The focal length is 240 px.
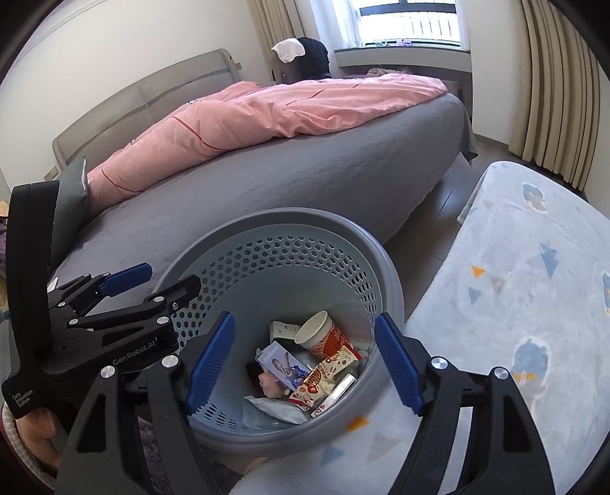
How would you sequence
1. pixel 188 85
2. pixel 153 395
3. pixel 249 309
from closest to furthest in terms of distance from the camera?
pixel 153 395
pixel 249 309
pixel 188 85

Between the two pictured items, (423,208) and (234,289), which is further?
(423,208)

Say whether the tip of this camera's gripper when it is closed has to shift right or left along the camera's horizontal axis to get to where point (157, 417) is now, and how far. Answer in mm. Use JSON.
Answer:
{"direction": "left", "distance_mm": 44}

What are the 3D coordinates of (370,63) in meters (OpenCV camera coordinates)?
(0.635, -1.880, 1.660)

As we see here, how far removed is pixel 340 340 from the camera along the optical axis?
352mm

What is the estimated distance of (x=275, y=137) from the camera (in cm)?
43.1

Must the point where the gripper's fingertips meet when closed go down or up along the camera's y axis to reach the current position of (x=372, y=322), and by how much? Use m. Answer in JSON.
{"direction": "down", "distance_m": 0.037}

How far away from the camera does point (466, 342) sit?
0.474 feet

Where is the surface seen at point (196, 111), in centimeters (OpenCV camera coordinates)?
(-24.1, -31.8, 40.5)

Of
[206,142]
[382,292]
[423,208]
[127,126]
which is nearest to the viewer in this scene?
[382,292]

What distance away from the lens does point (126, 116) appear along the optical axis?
1.277 meters

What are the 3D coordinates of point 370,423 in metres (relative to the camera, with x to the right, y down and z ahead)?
(0.044, 0.115, 0.124)

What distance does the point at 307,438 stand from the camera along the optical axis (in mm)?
112

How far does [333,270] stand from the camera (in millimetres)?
303

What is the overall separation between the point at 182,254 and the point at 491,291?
345mm

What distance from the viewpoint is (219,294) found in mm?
319

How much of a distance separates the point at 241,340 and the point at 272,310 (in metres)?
0.076

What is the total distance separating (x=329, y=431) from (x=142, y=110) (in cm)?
232.4

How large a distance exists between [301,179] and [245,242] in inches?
5.30

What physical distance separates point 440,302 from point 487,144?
195.3 cm

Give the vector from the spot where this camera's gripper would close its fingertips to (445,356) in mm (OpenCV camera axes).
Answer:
(105, 41, 14)

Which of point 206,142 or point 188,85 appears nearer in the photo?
point 206,142

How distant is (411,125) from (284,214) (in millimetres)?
453

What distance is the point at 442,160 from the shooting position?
653mm

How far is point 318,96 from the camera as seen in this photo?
47.1 centimetres

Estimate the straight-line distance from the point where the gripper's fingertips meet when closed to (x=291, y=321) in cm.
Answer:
30.0

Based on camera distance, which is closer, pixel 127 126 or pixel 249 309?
pixel 249 309
